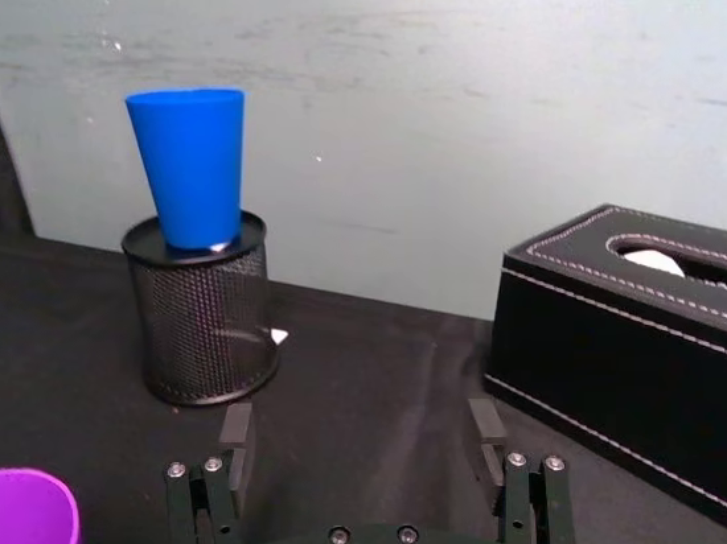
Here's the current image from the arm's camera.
The blue cup near (188, 131): how long? Tell me briefly.
Somewhere around 9.4 cm.
would the blue cup near (188, 131) be more than 4 cm across
Yep
